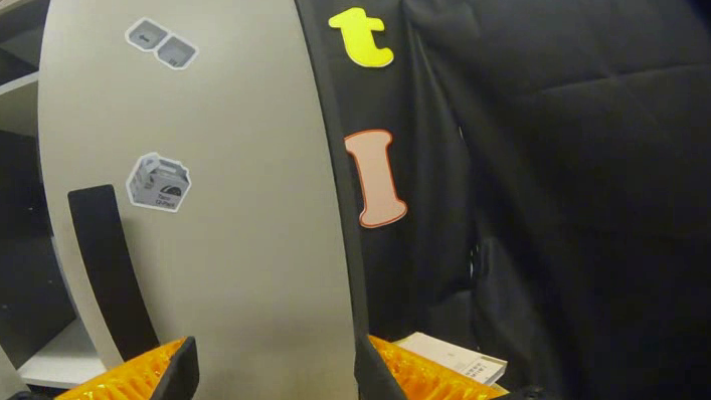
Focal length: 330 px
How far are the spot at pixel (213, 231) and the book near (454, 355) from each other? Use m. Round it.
approx. 0.59 m
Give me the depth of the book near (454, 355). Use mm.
approx. 588 mm
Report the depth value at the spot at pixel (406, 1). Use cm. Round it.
approx. 99 cm
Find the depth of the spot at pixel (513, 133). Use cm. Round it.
approx. 79 cm
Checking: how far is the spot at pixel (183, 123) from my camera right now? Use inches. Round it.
approx. 9 in
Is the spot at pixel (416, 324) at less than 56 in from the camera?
yes
